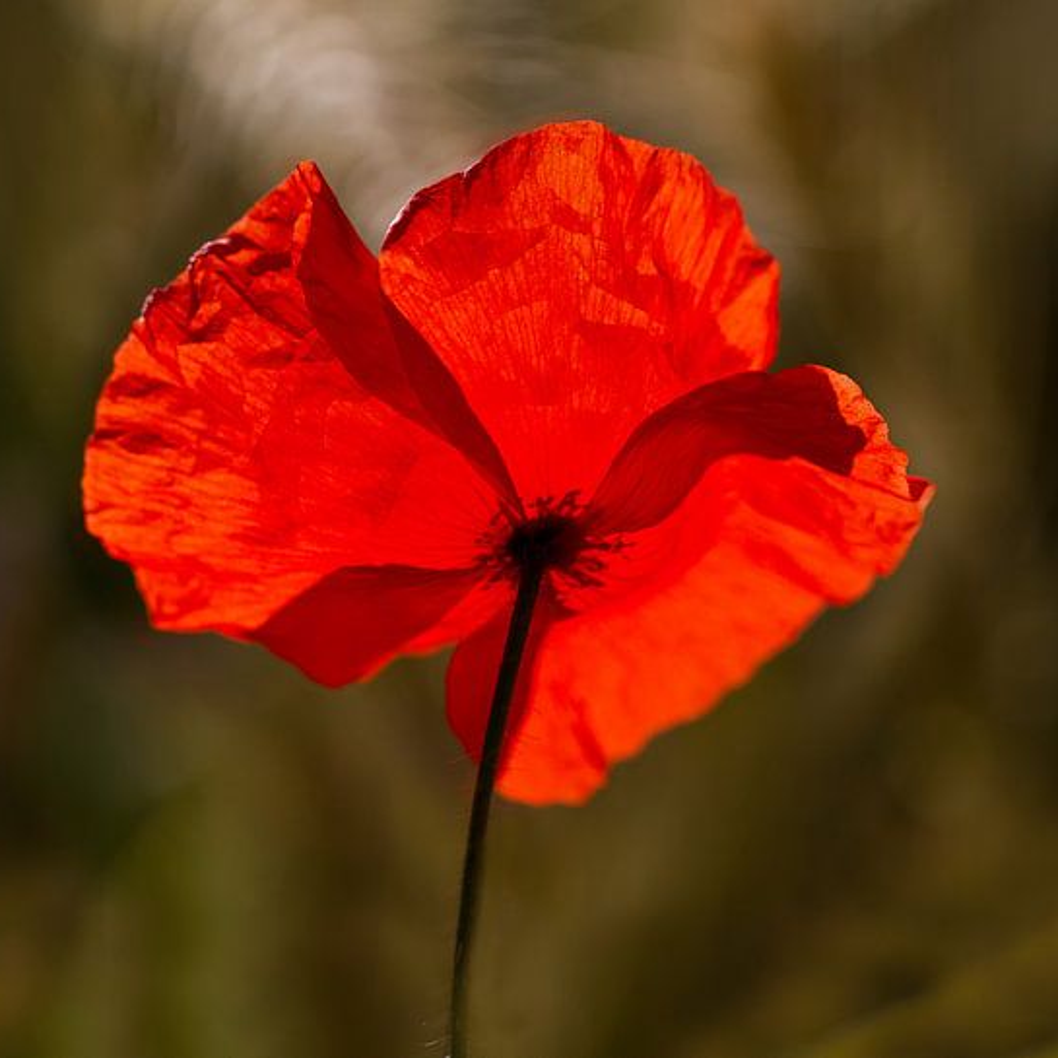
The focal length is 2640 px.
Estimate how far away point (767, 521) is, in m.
0.234
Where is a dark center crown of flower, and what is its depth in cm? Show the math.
Position in the image: (548, 540)
Edge pixels: (488, 538), (618, 546)
Apparent span = √((618 - 488)² + (546 - 538)²) = 130 px
Physical span ≈ 1.1 cm
Depth = focal length × physical span / apparent span = 2640 × 1.1 / 130 = 22.3 cm
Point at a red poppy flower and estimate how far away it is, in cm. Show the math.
Position in the image: (492, 443)
Edge pixels: (101, 402), (928, 490)
Apparent span = √((928 - 101)² + (490 - 402)²) = 832 px
Physical span ≈ 7.0 cm
Depth = focal length × physical span / apparent span = 2640 × 7.0 / 832 = 22.2 cm
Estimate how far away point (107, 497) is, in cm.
22.0
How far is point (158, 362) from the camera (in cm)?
22.0
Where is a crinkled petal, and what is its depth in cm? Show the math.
Position in the image: (282, 433)
Edge pixels: (294, 659), (297, 169)
Apparent span = √((297 - 294)² + (659 - 169)²) = 490 px
Physical span ≈ 4.1 cm
Depth = focal length × physical span / apparent span = 2640 × 4.1 / 490 = 22.1 cm
